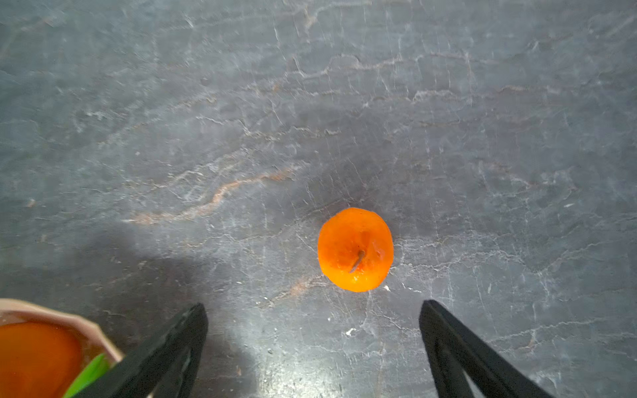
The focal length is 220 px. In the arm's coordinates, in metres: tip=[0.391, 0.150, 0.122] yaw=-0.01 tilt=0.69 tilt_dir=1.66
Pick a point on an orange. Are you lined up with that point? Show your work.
Orange: pixel (355, 236)
Going straight down, the gripper lands at: (320, 277)
Offset right in the picture ≈ 0.028 m
Offset up in the picture ≈ 0.033 m
Picture right, in the arm's axes = (cos(yaw), sin(yaw)) = (cos(-0.01), sin(-0.01)) = (1.000, -0.010)
Picture up, in the arm's axes = (-sin(yaw), cos(yaw)) = (0.010, 1.000)
Move = offset right × picture right + offset up × picture up = 0.028 × (1.000, -0.010) + 0.033 × (0.010, 1.000) = (0.028, 0.033) m
Goal = tip + move = (0.391, 0.150) + (0.028, 0.033) = (0.419, 0.183) m
Distance to move = √(0.028² + 0.033²) = 0.043 m
Lined up (within 0.02 m)? 0.043 ≥ 0.02, so no
